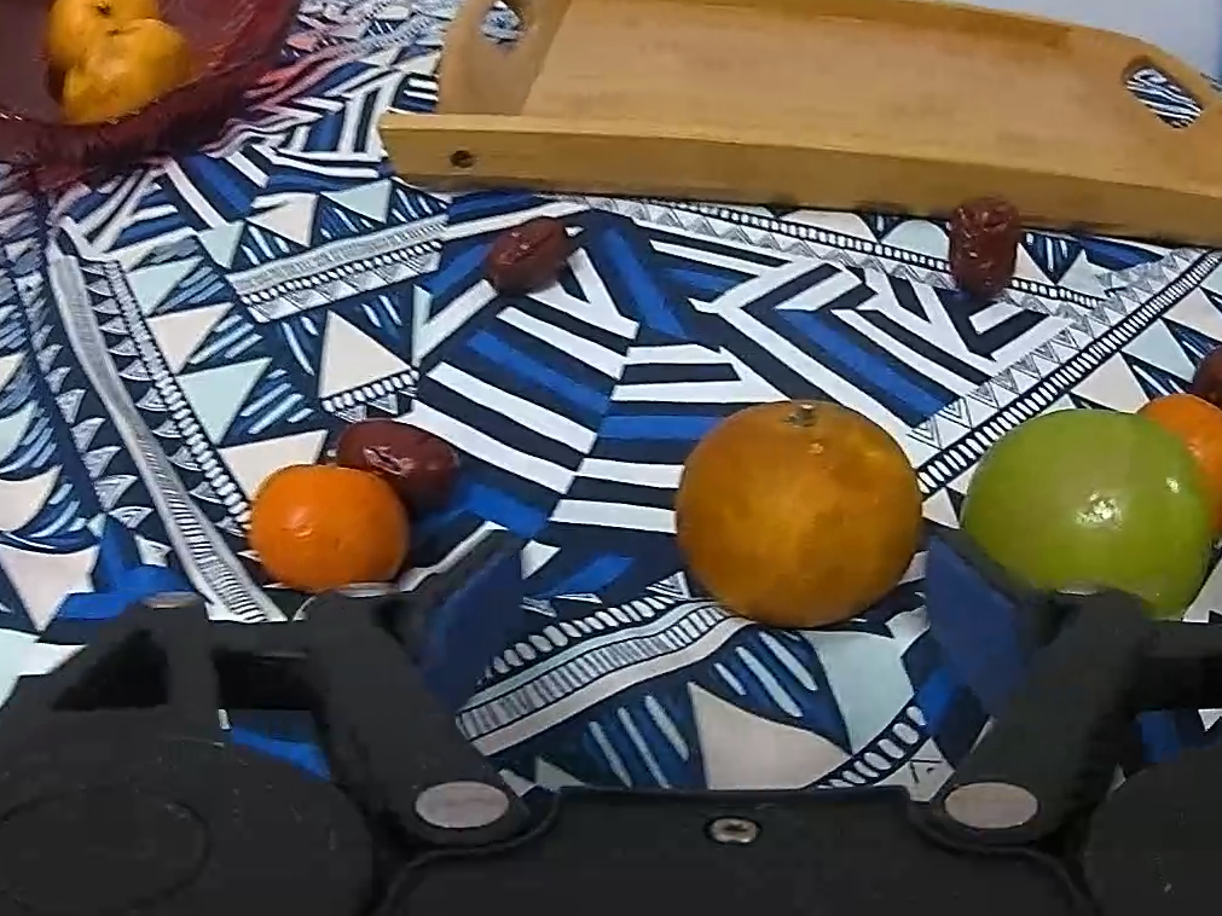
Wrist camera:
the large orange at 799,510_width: 5 centimeters
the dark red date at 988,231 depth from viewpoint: 28 centimeters
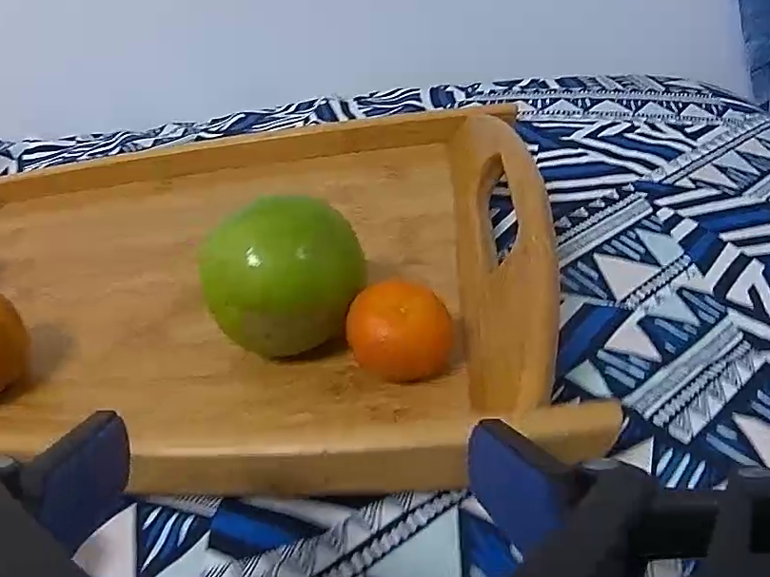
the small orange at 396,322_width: 4 centimeters
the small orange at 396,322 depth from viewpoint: 23 centimeters
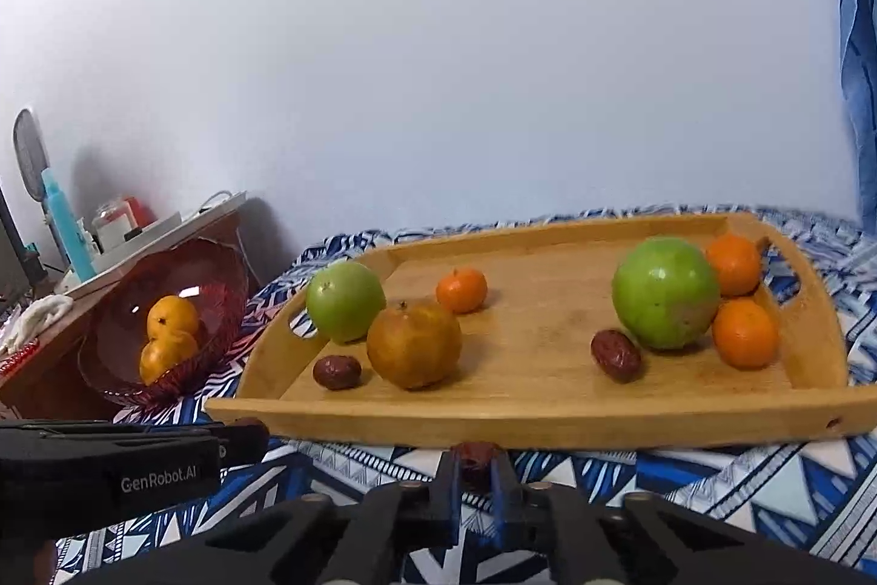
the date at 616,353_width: 2 centimeters
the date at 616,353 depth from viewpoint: 21 centimeters
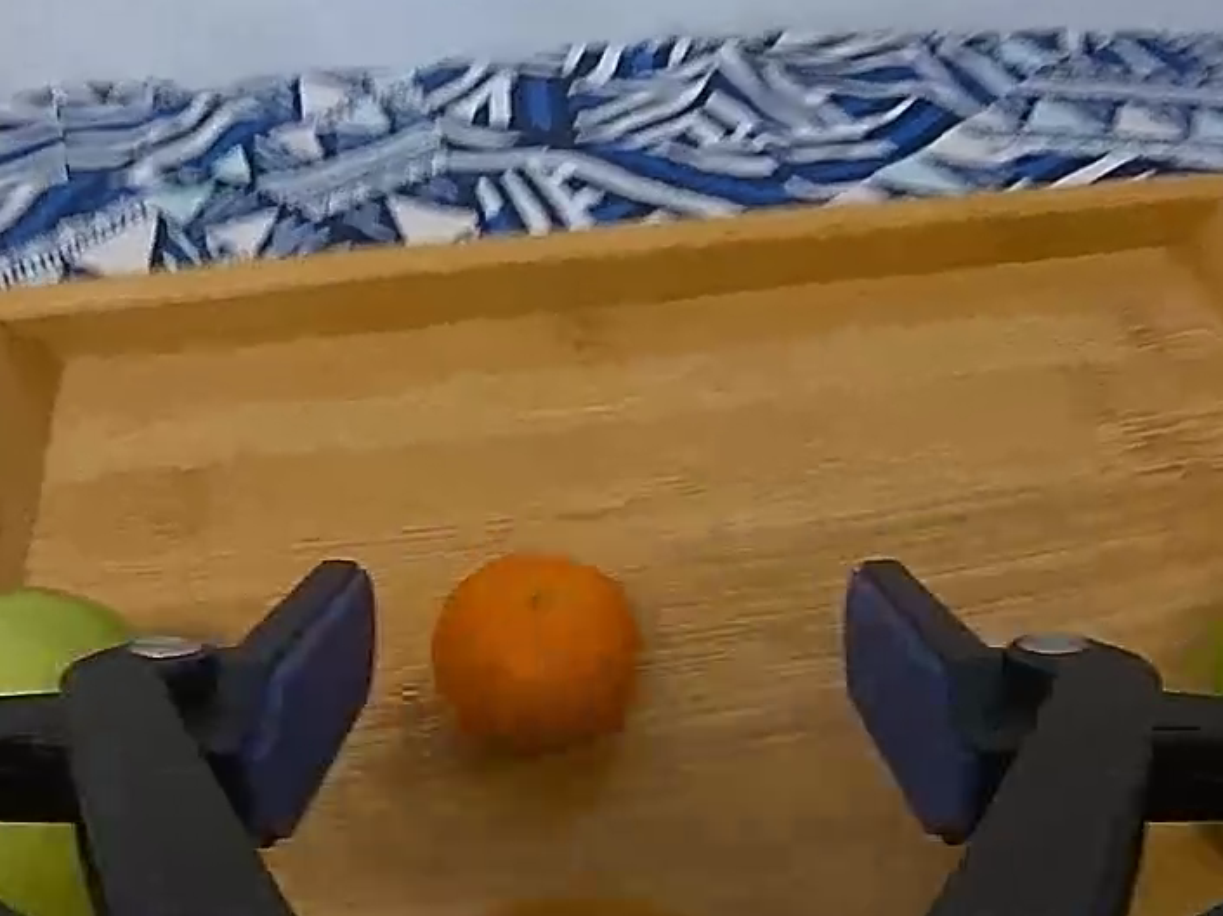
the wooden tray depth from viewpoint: 29 centimeters
